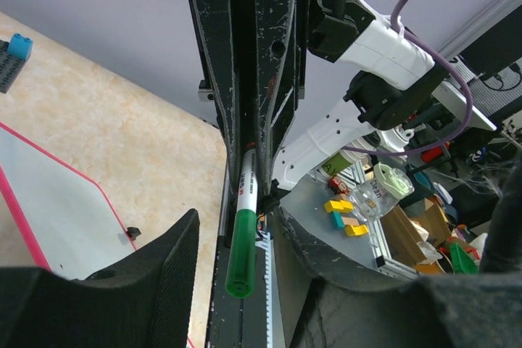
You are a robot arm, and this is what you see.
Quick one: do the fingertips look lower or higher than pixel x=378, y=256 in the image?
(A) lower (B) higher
B
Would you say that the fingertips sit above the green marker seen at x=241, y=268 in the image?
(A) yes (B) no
A
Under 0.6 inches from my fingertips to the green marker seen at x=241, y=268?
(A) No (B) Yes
A
